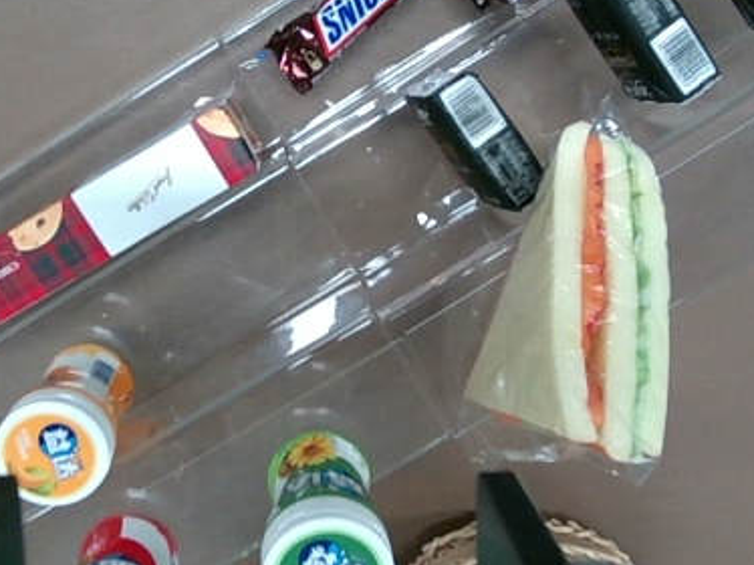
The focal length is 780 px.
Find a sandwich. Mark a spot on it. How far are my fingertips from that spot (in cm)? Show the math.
Where the fingertips would meet: at (256, 480), depth: about 15.5 cm
Sandwich: at (571, 362), depth: about 29.1 cm
Ahead = object depth - fingertip depth = 29.1 - 15.5 = 13.6 cm
Right of the fingertips: about 11.0 cm
Down from the fingertips: about 0.3 cm
Distance = sqrt(ahead^2 + right^2 + down^2) = sqrt(13.6^2 + 11.0^2 + 0.3^2) = 17.5 cm
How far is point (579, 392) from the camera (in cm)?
28.3
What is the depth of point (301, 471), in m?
0.36
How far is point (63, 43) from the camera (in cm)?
49.7
